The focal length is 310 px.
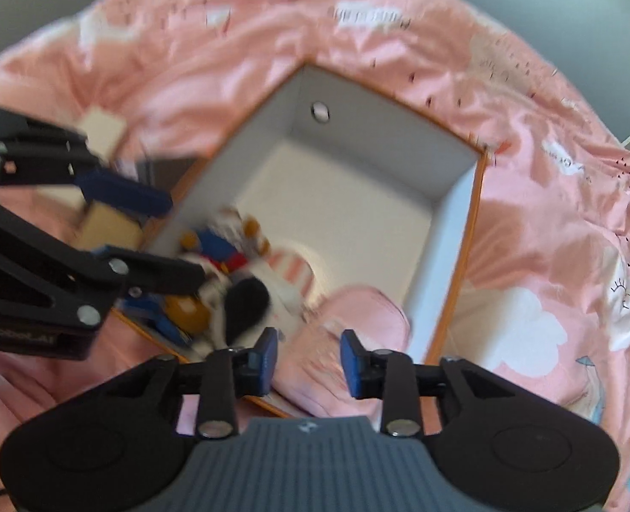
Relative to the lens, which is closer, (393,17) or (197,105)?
(197,105)

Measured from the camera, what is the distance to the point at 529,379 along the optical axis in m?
0.19

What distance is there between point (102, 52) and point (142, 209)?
0.36 meters

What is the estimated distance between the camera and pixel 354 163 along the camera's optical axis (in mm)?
384

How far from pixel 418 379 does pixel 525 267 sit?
0.900ft

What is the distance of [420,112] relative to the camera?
286 mm

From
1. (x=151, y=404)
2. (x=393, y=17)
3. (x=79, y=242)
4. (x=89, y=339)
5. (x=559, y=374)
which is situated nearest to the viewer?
(x=151, y=404)

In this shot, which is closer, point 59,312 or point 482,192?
point 59,312

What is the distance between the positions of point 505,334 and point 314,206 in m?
0.24

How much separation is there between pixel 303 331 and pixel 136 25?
0.58 meters

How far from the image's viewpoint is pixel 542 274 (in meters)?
0.28

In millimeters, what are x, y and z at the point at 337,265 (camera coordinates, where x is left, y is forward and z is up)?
(-24, 332, -10)

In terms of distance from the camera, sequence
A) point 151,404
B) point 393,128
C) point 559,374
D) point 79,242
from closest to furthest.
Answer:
1. point 151,404
2. point 559,374
3. point 79,242
4. point 393,128

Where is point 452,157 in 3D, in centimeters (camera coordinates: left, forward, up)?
(-14.9, 31.2, 10.6)

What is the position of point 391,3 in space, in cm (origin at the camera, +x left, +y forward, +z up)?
(-15.6, 48.6, 51.2)

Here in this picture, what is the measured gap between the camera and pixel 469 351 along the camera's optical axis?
23.3 centimetres

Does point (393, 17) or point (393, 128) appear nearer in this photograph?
point (393, 128)

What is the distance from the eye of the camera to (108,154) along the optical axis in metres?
0.29

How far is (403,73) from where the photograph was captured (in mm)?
458

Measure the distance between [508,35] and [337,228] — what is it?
922 mm

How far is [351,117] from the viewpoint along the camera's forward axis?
33.3cm

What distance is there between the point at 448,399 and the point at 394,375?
17 millimetres

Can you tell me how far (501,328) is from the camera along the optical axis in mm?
237
